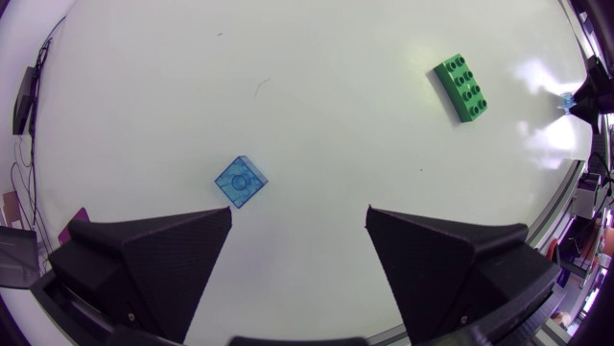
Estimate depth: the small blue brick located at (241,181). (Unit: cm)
About 17.1cm
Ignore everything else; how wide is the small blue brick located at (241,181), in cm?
About 3.4cm
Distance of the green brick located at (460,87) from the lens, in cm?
About 15.6cm
